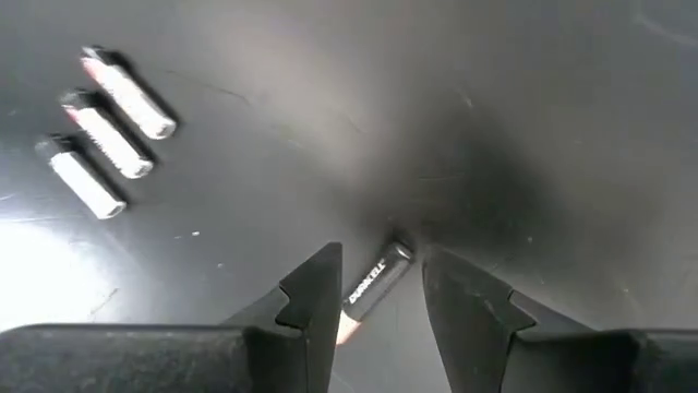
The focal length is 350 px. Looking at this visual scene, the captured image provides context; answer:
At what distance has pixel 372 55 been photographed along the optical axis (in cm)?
12.1

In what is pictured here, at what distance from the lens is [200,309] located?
0.533 feet

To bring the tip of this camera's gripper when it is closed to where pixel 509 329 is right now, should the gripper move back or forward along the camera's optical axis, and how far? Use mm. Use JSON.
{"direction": "back", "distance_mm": 51}

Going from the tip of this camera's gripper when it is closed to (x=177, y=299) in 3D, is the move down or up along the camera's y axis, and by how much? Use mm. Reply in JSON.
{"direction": "down", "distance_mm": 28}

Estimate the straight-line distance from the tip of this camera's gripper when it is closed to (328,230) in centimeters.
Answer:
3.5

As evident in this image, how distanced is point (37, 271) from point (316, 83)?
187mm

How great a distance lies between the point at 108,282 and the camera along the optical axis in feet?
0.58

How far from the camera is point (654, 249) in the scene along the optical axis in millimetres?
110

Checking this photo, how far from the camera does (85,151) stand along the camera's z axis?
0.16 meters

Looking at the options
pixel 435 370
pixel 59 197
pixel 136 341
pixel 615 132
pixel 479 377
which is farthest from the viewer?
pixel 59 197

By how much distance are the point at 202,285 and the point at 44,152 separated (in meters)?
0.10

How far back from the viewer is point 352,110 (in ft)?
0.42

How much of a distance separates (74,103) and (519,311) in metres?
0.18

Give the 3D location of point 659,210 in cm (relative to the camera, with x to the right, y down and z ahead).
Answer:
(9.5, 0.3, 10.7)

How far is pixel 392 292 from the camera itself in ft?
0.45

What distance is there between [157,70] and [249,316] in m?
0.13

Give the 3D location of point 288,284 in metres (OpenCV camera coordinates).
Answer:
(-0.013, 0.018, 0.074)

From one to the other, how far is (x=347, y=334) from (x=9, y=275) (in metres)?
0.20

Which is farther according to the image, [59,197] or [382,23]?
[59,197]

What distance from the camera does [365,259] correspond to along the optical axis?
0.14 metres

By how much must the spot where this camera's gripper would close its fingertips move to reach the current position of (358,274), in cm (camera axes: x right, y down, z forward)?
(-0.8, 1.0, 2.8)

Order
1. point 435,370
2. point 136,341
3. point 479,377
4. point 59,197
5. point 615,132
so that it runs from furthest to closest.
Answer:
point 59,197 → point 435,370 → point 615,132 → point 479,377 → point 136,341

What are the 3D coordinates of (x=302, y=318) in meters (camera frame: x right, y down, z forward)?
(-0.009, 0.020, 0.061)

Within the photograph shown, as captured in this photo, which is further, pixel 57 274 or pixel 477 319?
pixel 57 274

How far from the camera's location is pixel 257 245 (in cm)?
14.8

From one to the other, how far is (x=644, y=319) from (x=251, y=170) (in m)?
0.15

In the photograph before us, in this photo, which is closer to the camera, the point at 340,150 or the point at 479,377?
the point at 479,377
